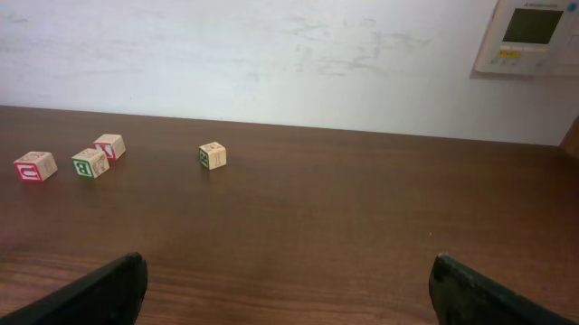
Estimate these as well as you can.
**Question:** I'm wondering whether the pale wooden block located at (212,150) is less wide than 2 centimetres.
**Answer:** no

